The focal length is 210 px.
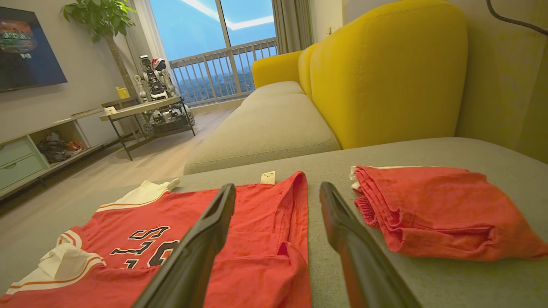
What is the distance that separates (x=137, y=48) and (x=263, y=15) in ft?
7.06

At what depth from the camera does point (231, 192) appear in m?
0.10

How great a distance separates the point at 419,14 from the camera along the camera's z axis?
1.589 feet

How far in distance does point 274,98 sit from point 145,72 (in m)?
2.11

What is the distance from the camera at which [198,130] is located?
2.75 m

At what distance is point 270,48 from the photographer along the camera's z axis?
368.0 centimetres

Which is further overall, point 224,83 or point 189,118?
point 224,83

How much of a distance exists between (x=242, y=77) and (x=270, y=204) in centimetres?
407.0

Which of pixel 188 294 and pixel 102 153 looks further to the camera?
pixel 102 153

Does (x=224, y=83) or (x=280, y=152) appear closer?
(x=280, y=152)

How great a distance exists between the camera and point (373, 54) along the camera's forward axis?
1.713 ft

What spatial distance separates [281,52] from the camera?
137.20 inches

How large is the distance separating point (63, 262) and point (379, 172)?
17.24 inches

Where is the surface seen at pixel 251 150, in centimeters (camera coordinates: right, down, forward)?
(-7.8, -6.9, 70.6)

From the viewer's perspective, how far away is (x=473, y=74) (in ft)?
1.69

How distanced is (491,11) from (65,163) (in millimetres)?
2948

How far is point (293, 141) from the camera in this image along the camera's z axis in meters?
0.70

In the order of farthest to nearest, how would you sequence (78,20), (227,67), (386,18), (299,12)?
1. (227,67)
2. (299,12)
3. (78,20)
4. (386,18)

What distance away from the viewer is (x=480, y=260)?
0.610ft

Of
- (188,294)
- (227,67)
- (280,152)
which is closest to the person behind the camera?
(188,294)

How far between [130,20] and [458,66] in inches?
150.51

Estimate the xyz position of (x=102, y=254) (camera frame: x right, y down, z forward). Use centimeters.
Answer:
(-25.5, 12.3, 30.4)

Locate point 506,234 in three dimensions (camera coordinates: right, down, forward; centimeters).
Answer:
(20.9, 5.7, 18.0)
